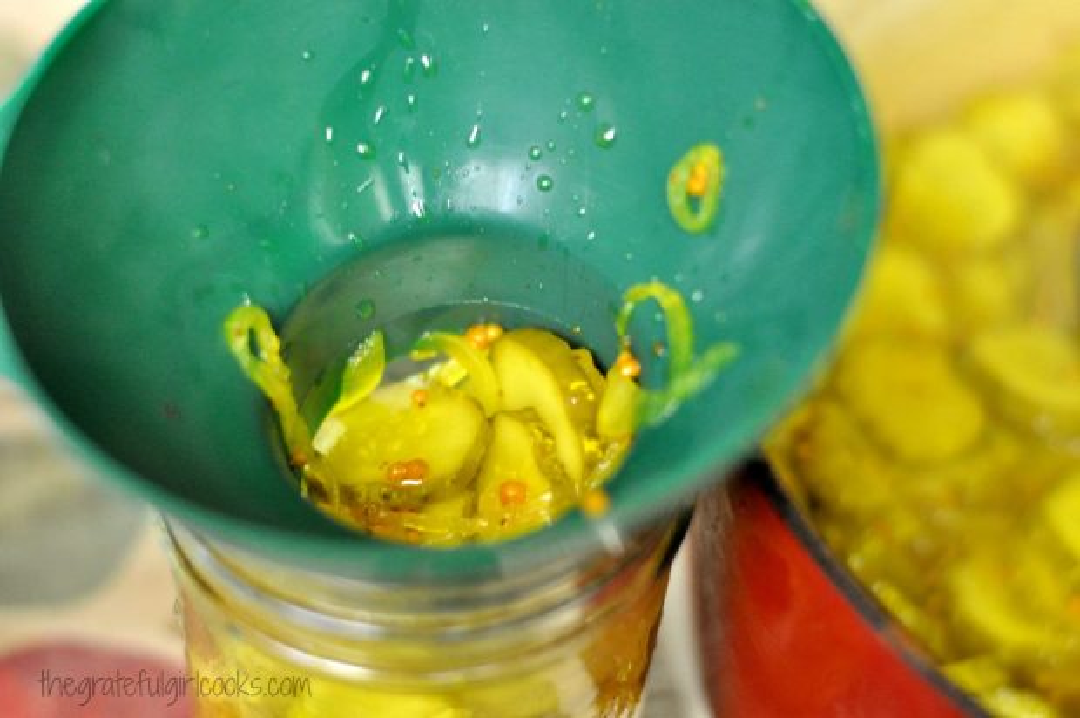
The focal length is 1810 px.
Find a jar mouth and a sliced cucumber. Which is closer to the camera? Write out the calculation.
Jar mouth: pixel (417, 609), depth ~ 31.5 cm
Sliced cucumber: pixel (408, 438), depth ~ 35.3 cm
Compare the depths: 31.5 < 35.3
Closer: jar mouth
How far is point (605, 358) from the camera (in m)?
0.36
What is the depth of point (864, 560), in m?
0.40
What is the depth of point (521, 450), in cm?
34.9
